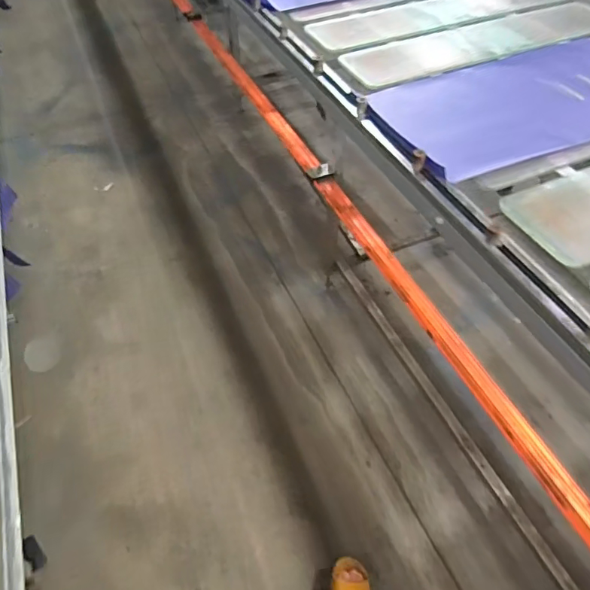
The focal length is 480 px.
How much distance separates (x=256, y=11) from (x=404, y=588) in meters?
1.546

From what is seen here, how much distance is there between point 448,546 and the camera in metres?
1.176

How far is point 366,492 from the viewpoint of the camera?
1.266m

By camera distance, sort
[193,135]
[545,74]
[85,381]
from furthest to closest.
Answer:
1. [193,135]
2. [85,381]
3. [545,74]

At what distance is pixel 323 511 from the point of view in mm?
1246

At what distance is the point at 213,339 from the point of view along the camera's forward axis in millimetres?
1542

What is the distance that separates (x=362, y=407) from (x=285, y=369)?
10.09 inches

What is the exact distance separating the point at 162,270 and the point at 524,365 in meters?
1.233

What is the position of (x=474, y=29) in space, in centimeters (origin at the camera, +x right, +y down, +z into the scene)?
(50.9, -75.5, 135.7)

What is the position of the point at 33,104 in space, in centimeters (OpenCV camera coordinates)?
(-121.0, -87.9, 219.9)

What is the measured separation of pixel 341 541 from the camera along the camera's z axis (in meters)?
1.196

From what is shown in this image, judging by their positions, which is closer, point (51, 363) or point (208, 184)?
point (51, 363)

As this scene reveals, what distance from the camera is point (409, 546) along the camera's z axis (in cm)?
117.8

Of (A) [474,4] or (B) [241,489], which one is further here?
(A) [474,4]

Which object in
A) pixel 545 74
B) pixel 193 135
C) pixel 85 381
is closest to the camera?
pixel 545 74

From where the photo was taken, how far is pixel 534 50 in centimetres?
126.2

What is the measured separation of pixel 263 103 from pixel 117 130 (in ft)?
3.263

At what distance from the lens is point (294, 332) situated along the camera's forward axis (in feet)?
5.127

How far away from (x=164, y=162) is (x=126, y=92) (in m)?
0.598

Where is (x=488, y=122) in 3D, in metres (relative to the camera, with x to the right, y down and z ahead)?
(0.457, -0.411, 1.137)

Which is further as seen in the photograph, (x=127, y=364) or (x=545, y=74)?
(x=127, y=364)

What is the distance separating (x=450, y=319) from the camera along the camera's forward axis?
166.8 centimetres

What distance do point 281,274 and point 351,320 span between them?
334mm
